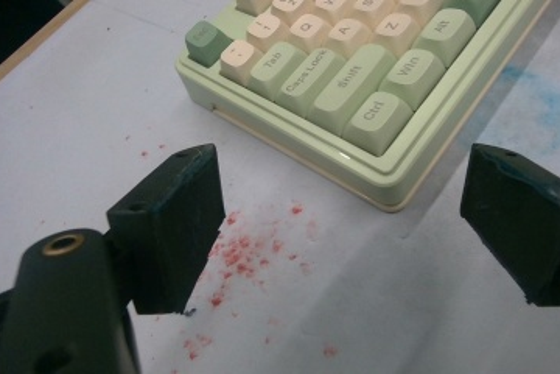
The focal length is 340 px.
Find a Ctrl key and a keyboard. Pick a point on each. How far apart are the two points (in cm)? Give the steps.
Ctrl key: at (378, 120), depth ≈ 12.1 cm
Keyboard: at (350, 80), depth ≈ 13.3 cm
Difference in the image plane ≈ 2.0 cm
Depth difference = 13.3 - 12.1 = 1.2 cm
Straight-line distance = √(difference in the image plane² + depth difference²) = √(2.0² + 1.2²) = 2.3 cm
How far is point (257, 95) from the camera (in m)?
0.15
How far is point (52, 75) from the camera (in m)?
0.28
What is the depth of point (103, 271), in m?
0.06
